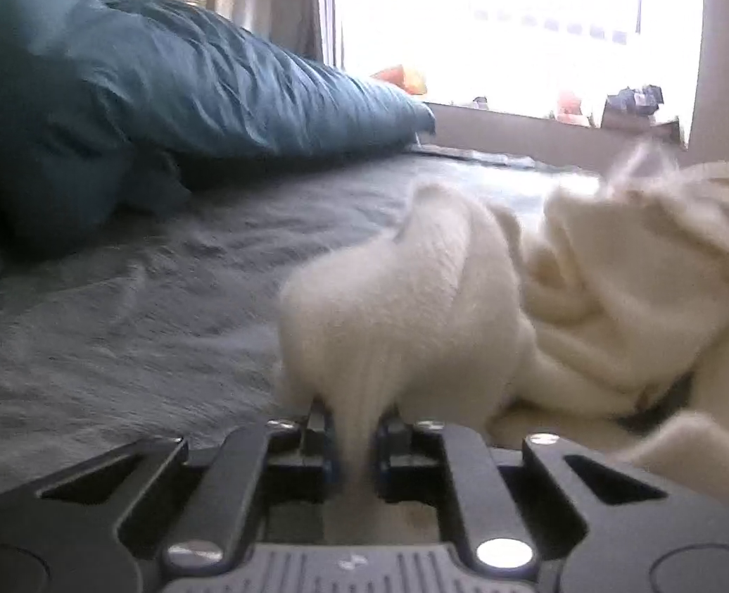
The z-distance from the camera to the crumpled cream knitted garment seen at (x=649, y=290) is 0.282 m.
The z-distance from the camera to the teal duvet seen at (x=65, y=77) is 0.366 m.
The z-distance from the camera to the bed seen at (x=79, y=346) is 0.298 m.
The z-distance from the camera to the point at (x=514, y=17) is 2.232 m.
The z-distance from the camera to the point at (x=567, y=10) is 2.156 m.
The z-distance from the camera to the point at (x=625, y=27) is 2.102 m.
